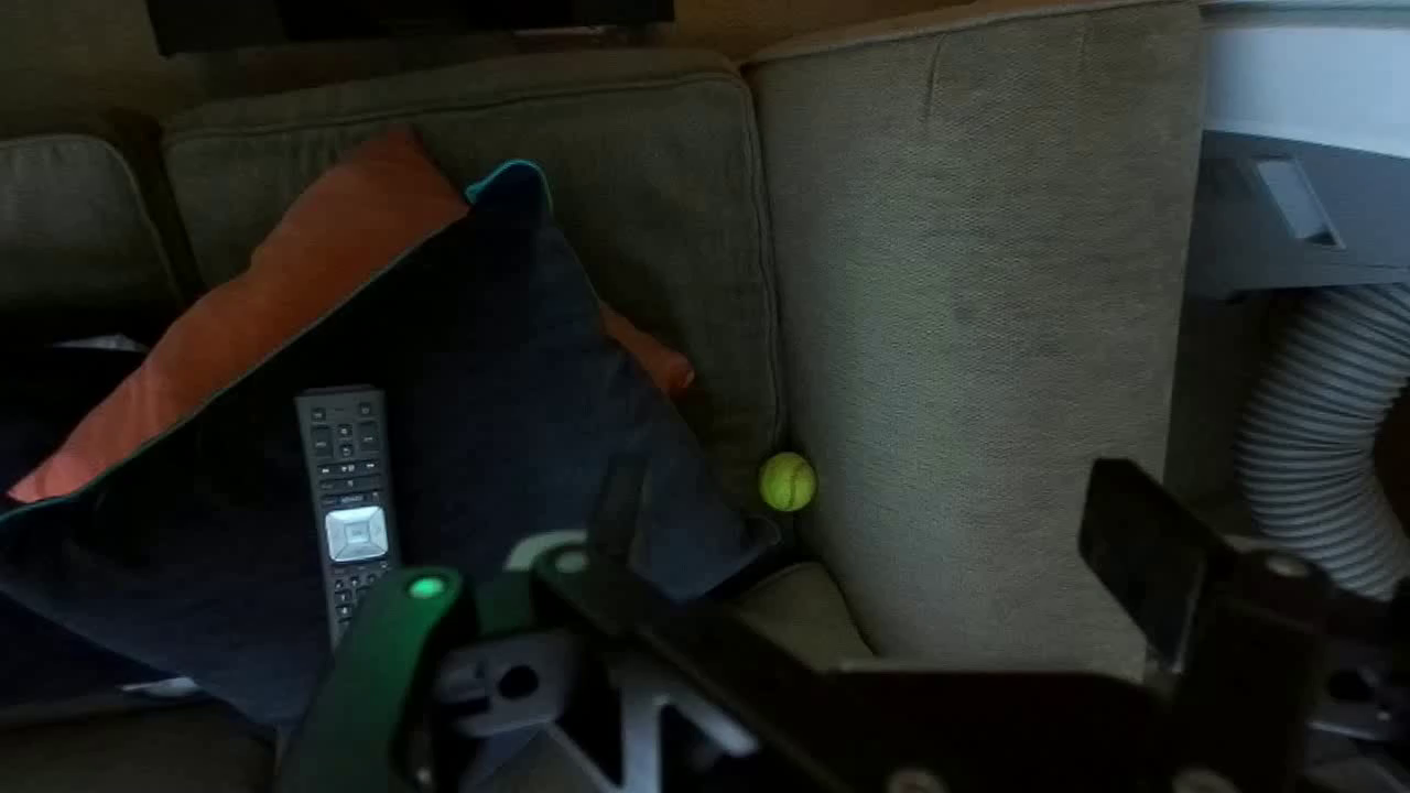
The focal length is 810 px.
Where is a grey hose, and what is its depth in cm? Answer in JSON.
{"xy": [1322, 441], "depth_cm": 84.1}
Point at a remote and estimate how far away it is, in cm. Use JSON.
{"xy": [350, 485], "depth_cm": 50.1}
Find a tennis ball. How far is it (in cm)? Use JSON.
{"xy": [788, 481], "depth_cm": 85.3}
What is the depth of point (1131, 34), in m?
0.57
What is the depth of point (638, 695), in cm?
9.4
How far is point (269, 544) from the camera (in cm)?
50.8
